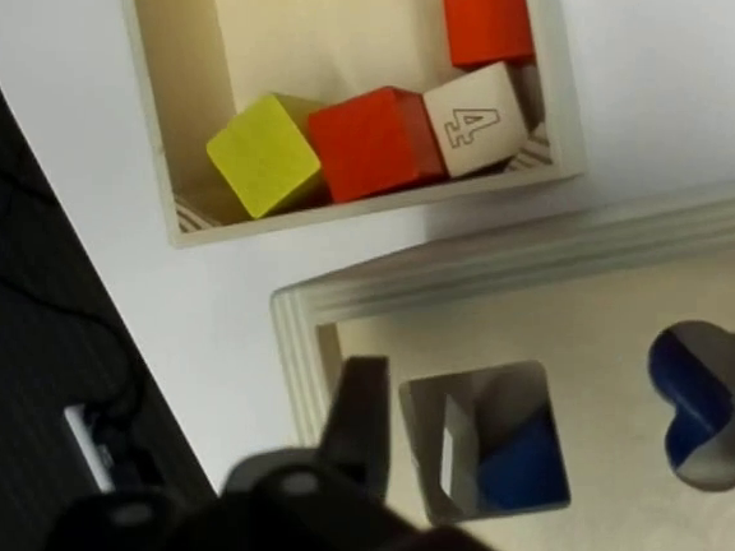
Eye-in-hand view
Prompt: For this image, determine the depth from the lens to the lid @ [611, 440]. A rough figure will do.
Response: 205 millimetres

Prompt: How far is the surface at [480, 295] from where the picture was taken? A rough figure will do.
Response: 206 millimetres

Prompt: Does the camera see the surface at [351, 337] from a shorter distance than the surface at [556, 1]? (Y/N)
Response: Y

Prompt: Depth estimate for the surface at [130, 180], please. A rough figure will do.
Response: 386 millimetres

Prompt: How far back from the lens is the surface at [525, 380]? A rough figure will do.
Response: 332 millimetres

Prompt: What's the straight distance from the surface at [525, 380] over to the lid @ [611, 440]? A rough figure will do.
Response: 127 millimetres

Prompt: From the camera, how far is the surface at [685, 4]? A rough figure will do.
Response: 309 millimetres

